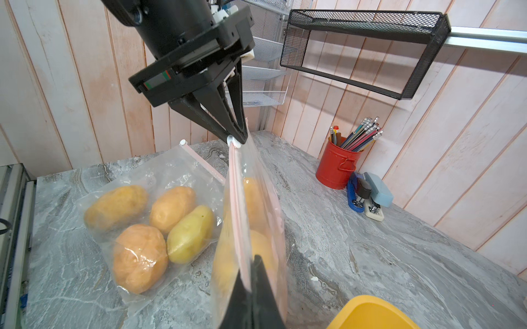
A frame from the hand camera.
### What's the grasp width for the smooth yellow potato at x=123, y=202?
6 cm

